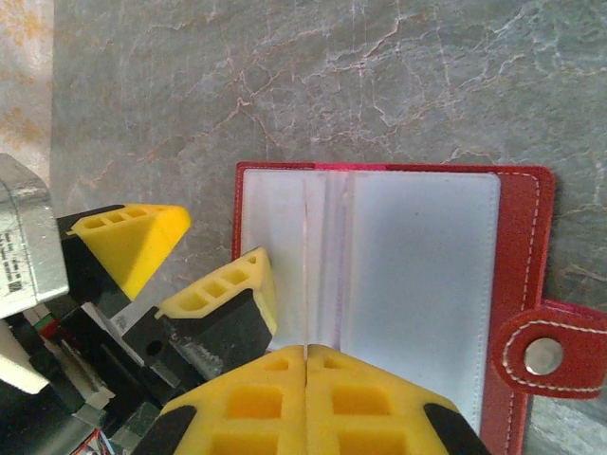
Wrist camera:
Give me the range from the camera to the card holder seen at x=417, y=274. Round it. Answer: 0.14 metres
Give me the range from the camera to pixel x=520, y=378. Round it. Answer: 0.12 metres
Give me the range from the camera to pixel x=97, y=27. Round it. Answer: 0.38 metres
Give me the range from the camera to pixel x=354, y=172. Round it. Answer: 0.16 metres
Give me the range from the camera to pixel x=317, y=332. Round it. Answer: 0.18 metres
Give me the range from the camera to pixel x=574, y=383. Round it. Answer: 0.11 metres
